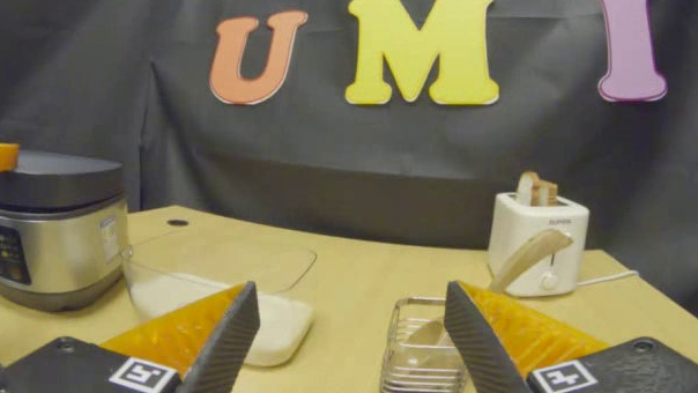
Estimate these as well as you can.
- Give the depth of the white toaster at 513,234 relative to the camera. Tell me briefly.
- It's roughly 54.6 centimeters from the lens.
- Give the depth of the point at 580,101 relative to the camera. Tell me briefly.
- It's roughly 62.4 centimeters from the lens.
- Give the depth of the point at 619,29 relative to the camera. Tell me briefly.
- It's roughly 54.8 centimeters from the lens.
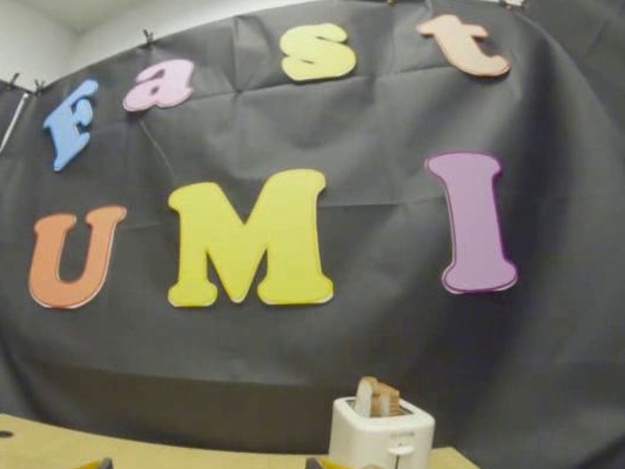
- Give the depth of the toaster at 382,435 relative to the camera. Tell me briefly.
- It's roughly 44.1 centimeters from the lens.
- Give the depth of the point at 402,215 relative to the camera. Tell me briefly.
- It's roughly 73.7 centimeters from the lens.
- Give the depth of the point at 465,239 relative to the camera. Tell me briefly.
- It's roughly 70.2 centimeters from the lens.
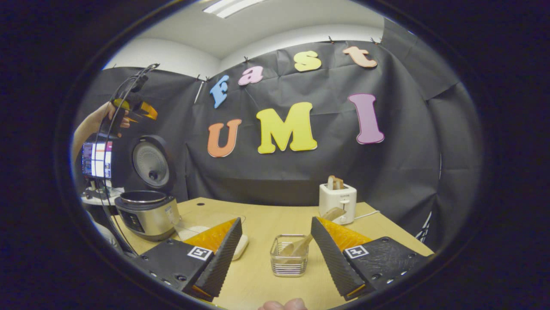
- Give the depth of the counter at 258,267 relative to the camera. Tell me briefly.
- It's roughly 26.1 centimeters from the lens.
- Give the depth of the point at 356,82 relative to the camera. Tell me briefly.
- It's roughly 56.3 centimeters from the lens.
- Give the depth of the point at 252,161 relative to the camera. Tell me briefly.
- It's roughly 85.5 centimeters from the lens.
